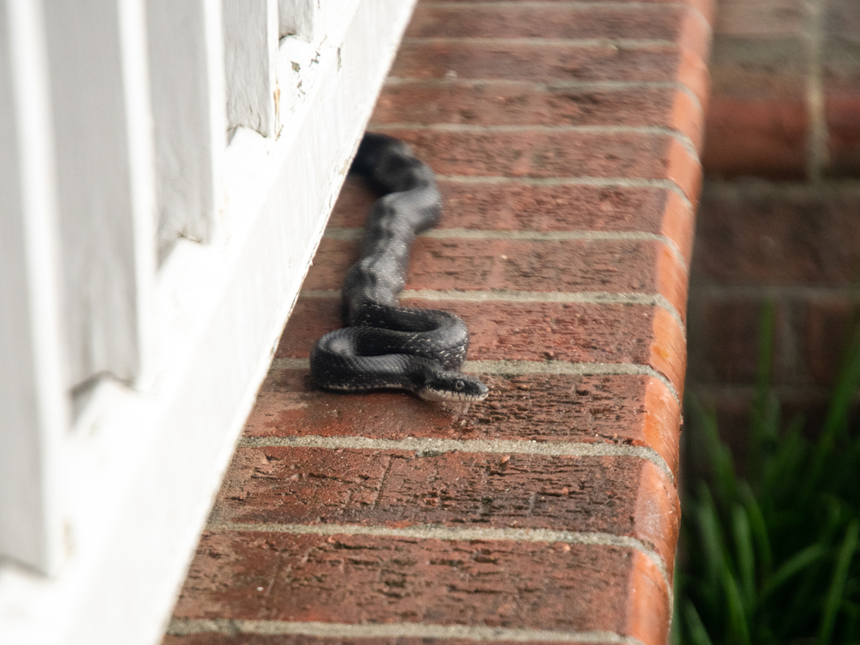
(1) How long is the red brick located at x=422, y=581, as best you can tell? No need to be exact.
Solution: Approximately 7 in.
